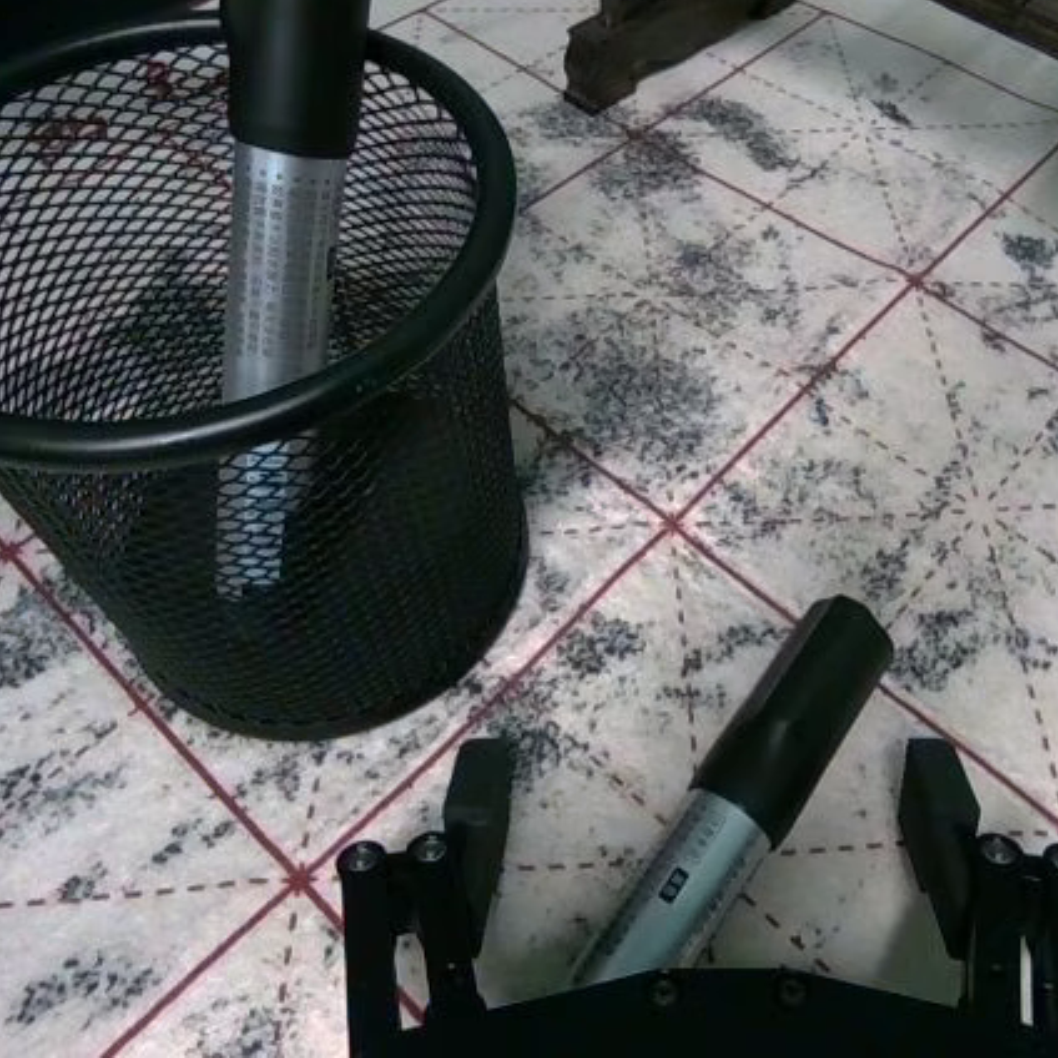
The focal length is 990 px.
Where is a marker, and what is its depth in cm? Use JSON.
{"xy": [762, 769], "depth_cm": 17.0}
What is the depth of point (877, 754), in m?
0.189
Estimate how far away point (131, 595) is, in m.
0.141
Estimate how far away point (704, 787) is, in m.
0.171
